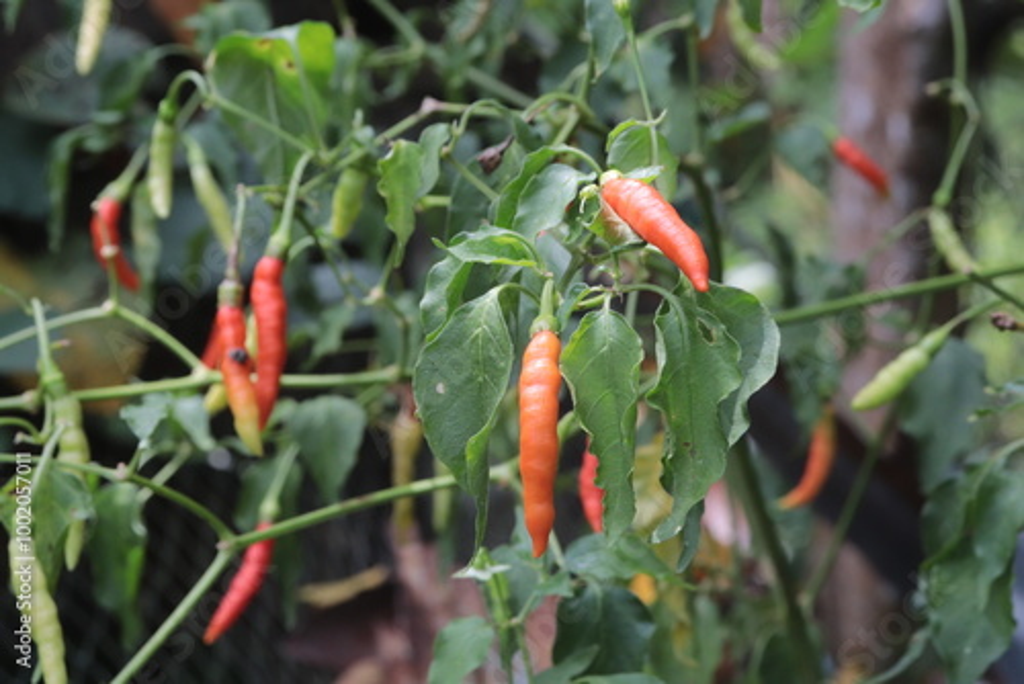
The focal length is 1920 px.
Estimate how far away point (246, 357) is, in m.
0.509
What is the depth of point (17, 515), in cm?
49.0
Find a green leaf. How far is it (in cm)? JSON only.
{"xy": [465, 392], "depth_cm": 41.1}
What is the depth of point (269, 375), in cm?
51.0
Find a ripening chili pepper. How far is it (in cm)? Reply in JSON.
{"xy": [539, 435], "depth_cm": 40.5}
